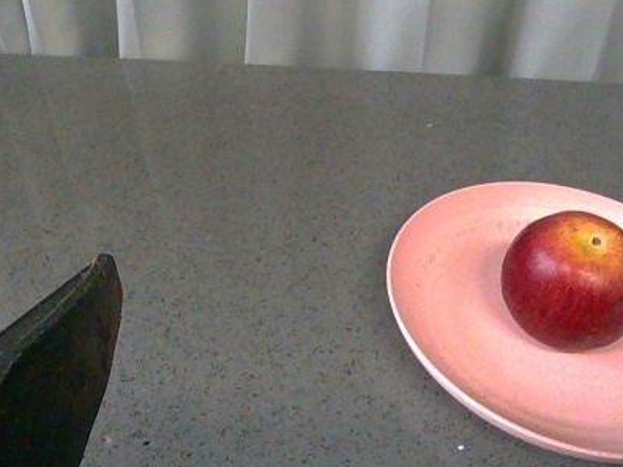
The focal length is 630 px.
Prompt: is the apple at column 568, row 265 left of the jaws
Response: No

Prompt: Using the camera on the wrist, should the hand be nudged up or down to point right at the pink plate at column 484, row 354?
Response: Down

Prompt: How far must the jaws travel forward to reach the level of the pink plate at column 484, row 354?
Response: About 18.9cm

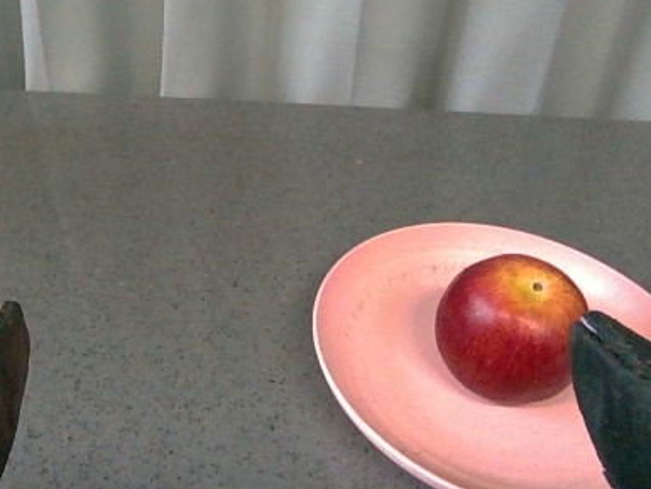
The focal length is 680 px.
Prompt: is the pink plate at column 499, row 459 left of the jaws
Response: No

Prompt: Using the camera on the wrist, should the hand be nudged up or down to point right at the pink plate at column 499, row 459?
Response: Down

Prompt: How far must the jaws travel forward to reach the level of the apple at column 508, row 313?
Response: About 19.4cm

